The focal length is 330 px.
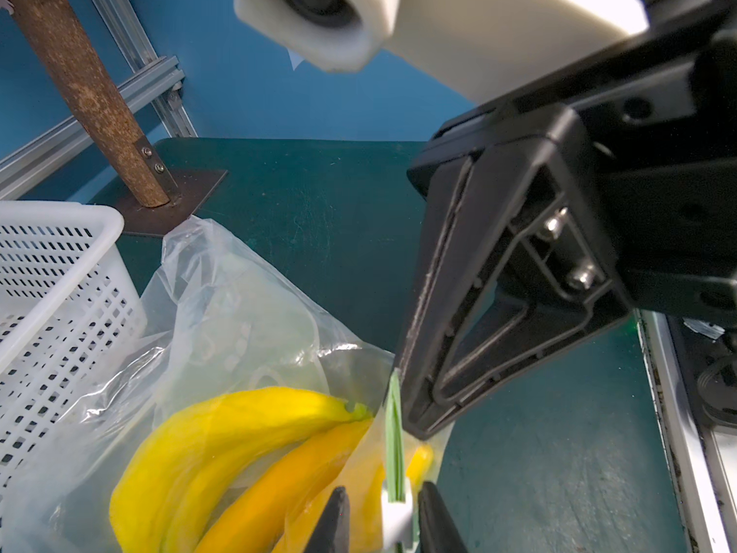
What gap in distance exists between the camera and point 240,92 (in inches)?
21.58

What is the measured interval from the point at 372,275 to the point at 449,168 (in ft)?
0.738

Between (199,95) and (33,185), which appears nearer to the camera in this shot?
(33,185)

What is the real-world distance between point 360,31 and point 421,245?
0.057 m

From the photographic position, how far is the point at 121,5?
507 millimetres

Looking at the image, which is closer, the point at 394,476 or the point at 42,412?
the point at 394,476

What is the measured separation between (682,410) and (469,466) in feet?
0.524

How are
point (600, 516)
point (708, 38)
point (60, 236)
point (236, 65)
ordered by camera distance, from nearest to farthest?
point (708, 38) → point (600, 516) → point (60, 236) → point (236, 65)

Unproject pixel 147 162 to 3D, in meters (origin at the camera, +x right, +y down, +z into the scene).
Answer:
(-0.263, -0.126, 0.412)

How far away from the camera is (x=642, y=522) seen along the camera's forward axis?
0.186m

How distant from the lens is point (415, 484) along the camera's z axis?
0.417 ft

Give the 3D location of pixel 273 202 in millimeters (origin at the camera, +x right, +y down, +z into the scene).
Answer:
(-118, -85, 424)

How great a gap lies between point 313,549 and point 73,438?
28.8cm

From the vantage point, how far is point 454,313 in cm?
9.3

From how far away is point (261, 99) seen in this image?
545 mm

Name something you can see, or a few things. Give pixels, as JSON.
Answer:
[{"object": "white slider", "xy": [397, 523]}]

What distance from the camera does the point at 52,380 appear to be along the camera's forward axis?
0.252 meters

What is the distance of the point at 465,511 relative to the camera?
0.202m
